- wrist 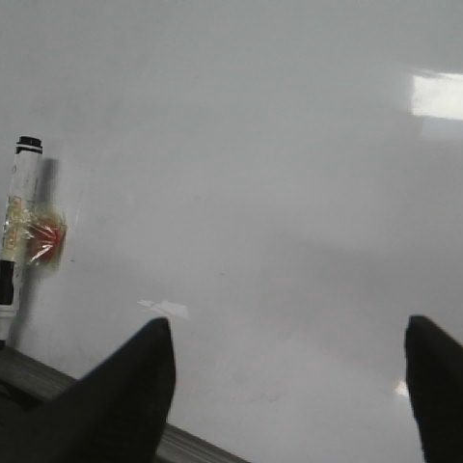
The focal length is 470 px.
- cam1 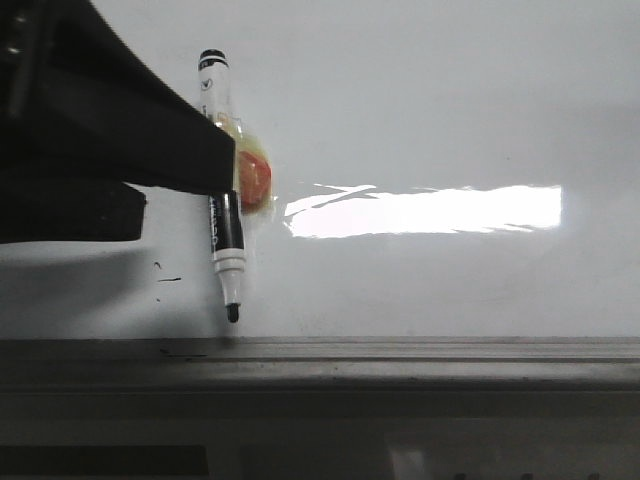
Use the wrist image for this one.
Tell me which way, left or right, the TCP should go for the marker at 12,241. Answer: left
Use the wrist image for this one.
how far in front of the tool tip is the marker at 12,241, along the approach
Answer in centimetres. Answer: 20.1 centimeters
